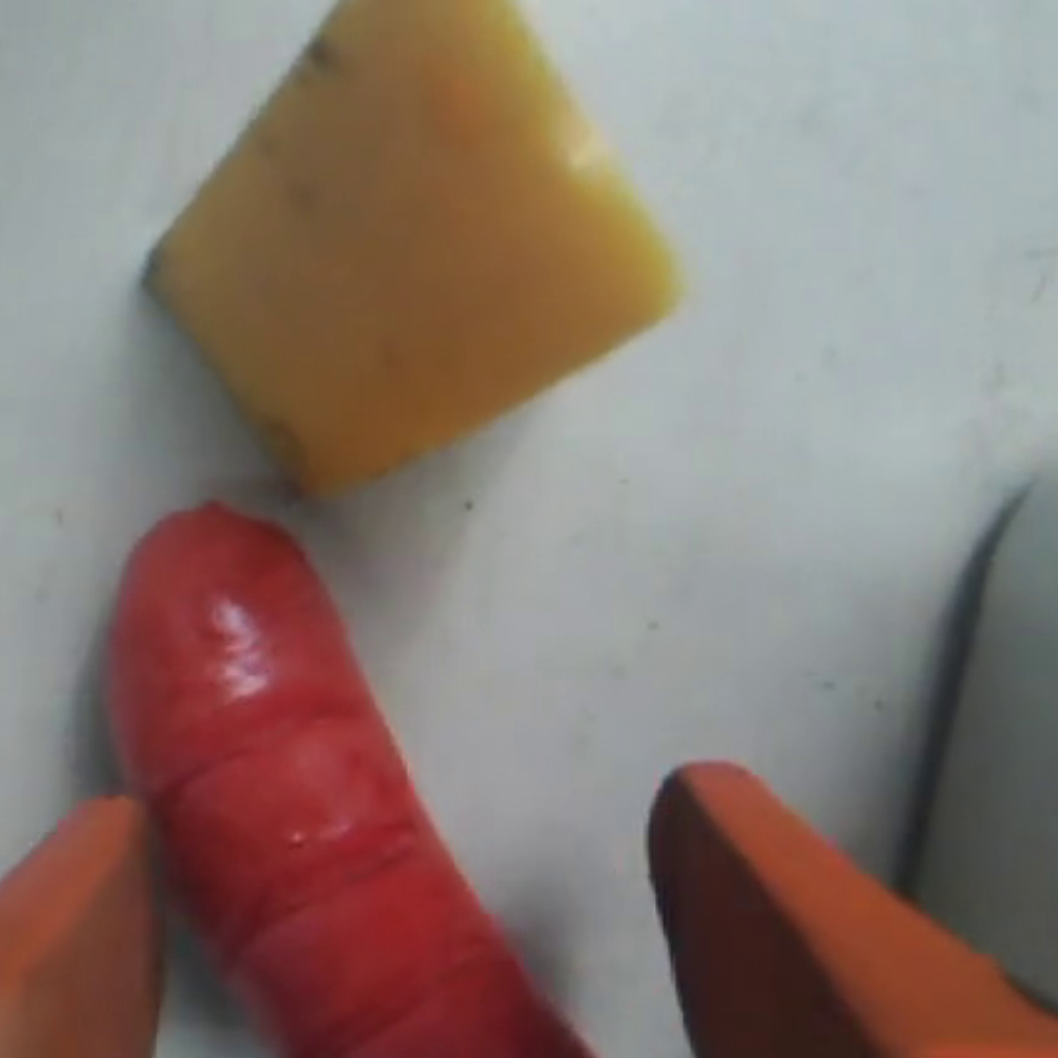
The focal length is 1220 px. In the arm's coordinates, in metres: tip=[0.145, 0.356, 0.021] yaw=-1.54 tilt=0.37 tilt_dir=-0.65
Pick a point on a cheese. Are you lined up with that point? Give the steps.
Cheese: at (411, 237)
Where the gripper would land: (427, 889)
Offset right in the image ≈ -0.007 m
Offset up in the image ≈ 0.060 m
Image right, in the arm's axes = (cos(yaw), sin(yaw)) = (cos(-1.54), sin(-1.54)) = (0.031, -1.000)
Image up, in the arm's axes = (-sin(yaw), cos(yaw)) = (1.000, 0.031)
Move = offset right × image right + offset up × image up = -0.007 × (0.031, -1.000) + 0.060 × (1.000, 0.031) = (0.060, 0.009) m
Target = tip + move = (0.145, 0.356) + (0.060, 0.009) = (0.205, 0.365) m
Distance to move = √(0.060² + 0.009²) = 0.061 m
Lined up (within 0.02 m)? 0.061 ≥ 0.02, so no
